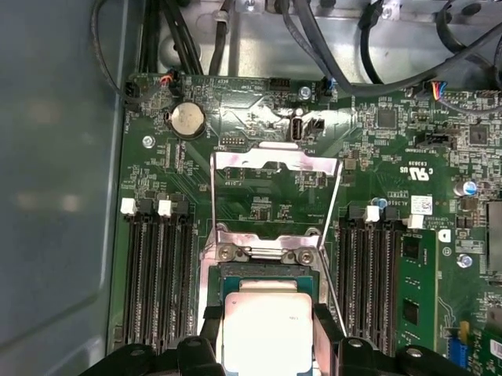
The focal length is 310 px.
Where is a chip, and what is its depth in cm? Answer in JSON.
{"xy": [410, 309], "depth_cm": 16.6}
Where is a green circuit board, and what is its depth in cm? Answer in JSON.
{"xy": [406, 149], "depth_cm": 19.1}
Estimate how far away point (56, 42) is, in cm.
12.6
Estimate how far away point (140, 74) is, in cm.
19.4
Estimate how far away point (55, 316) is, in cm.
13.4
